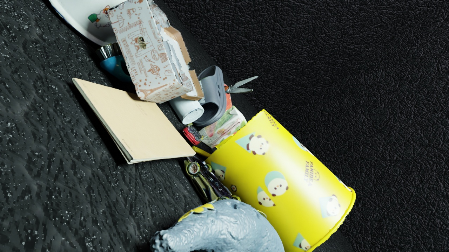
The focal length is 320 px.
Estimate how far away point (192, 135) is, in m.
0.734
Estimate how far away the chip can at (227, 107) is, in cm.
96.9
